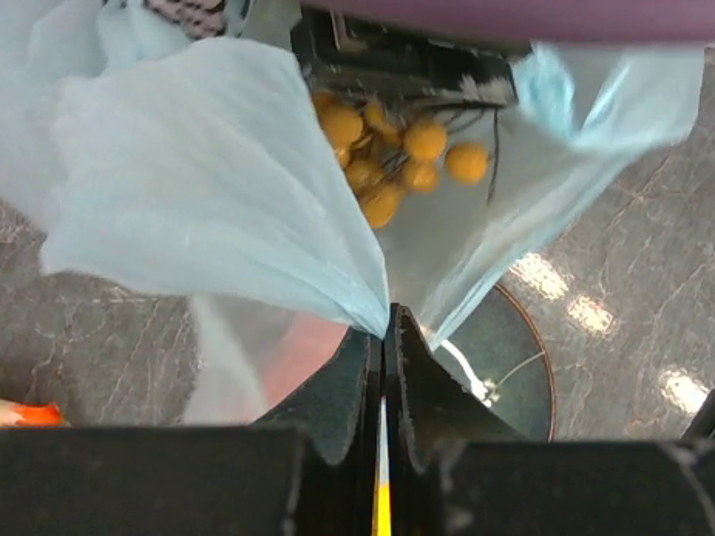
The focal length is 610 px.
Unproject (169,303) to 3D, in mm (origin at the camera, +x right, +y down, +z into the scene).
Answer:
(-112, 21, 369)

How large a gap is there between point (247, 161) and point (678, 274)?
0.363 meters

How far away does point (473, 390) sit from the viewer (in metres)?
0.390

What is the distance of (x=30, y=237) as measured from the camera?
354 mm

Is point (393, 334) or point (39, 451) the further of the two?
point (393, 334)

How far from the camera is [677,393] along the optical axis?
423 millimetres

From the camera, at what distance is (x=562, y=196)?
0.308 m

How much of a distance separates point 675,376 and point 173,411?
34.1 centimetres

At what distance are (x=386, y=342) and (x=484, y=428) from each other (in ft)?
0.141

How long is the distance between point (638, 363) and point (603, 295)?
5.7cm

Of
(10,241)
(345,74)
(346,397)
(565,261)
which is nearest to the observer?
(346,397)

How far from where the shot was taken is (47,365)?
363mm

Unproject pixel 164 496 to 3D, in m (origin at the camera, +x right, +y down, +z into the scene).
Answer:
(-0.010, 0.012, 0.033)

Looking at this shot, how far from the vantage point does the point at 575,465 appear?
32mm

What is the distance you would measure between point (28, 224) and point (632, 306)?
1.267ft

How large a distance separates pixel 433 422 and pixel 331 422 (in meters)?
0.013

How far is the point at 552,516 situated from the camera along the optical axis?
3.1cm

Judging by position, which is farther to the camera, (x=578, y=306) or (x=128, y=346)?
(x=578, y=306)

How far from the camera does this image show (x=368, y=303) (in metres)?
0.141

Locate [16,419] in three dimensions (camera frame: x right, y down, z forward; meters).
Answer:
(-0.174, 0.077, 0.321)

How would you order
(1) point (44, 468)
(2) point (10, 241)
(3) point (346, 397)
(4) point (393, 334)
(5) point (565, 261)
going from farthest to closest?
(5) point (565, 261), (2) point (10, 241), (4) point (393, 334), (3) point (346, 397), (1) point (44, 468)

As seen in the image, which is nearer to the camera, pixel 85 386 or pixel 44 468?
pixel 44 468

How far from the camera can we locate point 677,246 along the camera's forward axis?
0.411 metres
